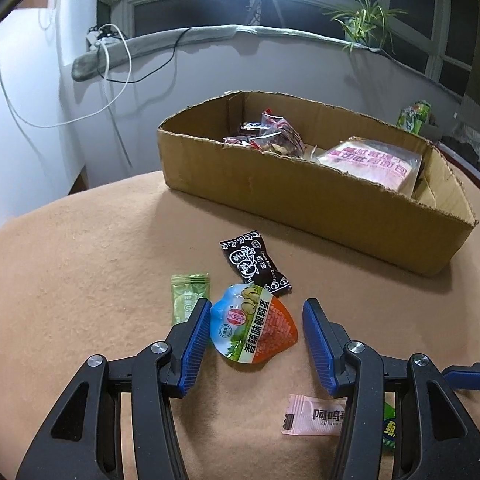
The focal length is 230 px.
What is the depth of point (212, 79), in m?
0.457
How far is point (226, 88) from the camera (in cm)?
48.6
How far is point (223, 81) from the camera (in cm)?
46.9
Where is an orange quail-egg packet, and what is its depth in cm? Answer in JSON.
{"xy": [253, 325], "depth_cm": 10.8}
